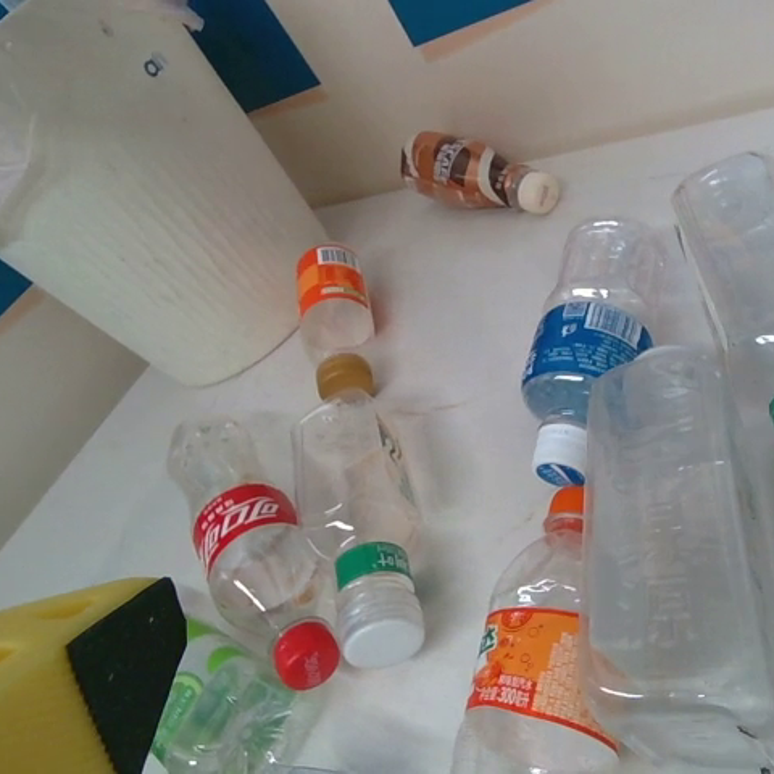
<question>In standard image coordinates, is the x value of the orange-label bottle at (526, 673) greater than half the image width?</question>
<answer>Yes.</answer>
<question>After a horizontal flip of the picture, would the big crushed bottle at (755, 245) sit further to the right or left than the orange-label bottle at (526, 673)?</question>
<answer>Left.</answer>
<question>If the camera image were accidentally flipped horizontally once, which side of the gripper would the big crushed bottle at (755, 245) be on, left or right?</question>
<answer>Left.</answer>
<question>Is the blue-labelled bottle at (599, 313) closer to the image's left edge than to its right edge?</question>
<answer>No.</answer>
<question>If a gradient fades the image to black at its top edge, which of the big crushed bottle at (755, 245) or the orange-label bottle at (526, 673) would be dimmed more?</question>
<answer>The big crushed bottle.</answer>
